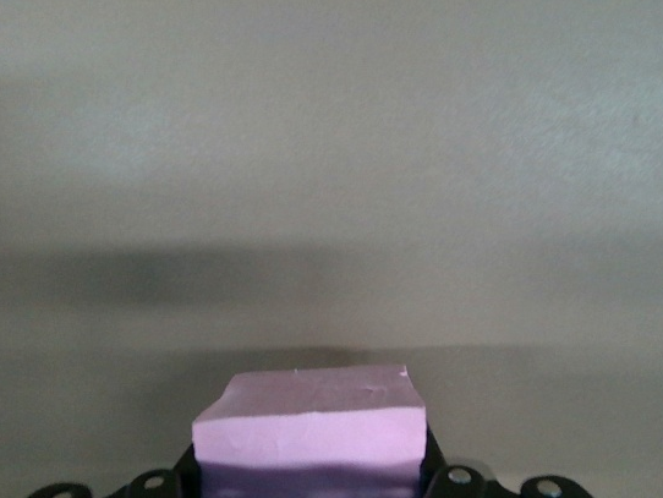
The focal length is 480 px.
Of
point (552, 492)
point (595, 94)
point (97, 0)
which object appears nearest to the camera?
point (552, 492)

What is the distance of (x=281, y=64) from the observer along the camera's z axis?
0.215 meters

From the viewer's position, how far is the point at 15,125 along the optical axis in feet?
0.764

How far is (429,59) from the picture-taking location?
20.7cm

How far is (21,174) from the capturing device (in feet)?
0.770

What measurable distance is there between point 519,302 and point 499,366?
3.1cm

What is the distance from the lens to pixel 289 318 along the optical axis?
224 mm

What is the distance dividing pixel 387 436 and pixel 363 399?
0.039 ft

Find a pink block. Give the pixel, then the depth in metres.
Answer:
(311,431), 0.115 metres

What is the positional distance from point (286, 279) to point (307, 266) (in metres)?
0.012

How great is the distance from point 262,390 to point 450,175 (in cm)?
12.7

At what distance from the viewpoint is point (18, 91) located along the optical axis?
0.759ft

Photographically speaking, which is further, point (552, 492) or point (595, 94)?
point (595, 94)

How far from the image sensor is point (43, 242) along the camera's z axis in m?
0.237

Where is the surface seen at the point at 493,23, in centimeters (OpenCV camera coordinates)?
(7.0, -9.7, 20.2)

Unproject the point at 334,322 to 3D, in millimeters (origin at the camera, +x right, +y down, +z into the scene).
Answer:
(2, 34, 222)

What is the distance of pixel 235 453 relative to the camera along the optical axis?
0.382ft

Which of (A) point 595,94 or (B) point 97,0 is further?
(B) point 97,0
